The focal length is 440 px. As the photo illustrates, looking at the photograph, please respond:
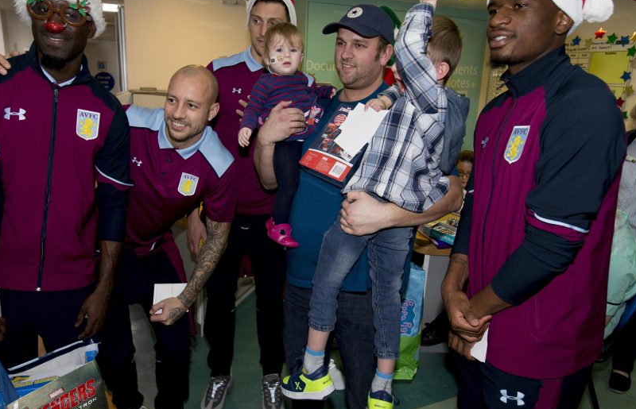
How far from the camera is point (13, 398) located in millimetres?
1231

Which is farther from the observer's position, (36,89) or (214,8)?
(214,8)

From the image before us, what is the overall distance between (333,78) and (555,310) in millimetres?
5565

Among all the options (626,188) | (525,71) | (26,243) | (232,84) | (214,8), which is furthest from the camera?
(214,8)

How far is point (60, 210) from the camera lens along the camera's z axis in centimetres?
165

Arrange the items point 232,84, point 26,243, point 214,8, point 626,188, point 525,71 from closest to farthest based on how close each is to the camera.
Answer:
point 525,71 → point 26,243 → point 232,84 → point 626,188 → point 214,8

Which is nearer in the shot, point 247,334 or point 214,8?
point 247,334

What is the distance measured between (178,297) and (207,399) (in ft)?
2.80

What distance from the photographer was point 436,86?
1424 mm

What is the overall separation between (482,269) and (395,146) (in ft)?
1.64

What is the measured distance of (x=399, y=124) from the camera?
4.96 feet

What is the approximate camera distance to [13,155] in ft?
5.16

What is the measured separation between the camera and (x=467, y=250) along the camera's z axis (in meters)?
1.68

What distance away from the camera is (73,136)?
1.63 meters

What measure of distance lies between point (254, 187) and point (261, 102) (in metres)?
0.53

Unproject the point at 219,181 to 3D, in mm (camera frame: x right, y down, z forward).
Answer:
(-468, -111, 2054)

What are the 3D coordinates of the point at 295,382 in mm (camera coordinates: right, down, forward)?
(-90, 696, 1731)

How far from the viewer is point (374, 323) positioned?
1.72 meters

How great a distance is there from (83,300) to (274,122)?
1103 mm

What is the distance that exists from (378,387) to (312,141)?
98 cm

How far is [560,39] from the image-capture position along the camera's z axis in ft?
4.49

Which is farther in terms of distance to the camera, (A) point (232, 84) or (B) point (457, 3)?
(B) point (457, 3)

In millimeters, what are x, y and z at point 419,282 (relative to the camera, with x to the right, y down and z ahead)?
(669, 514, 2936)
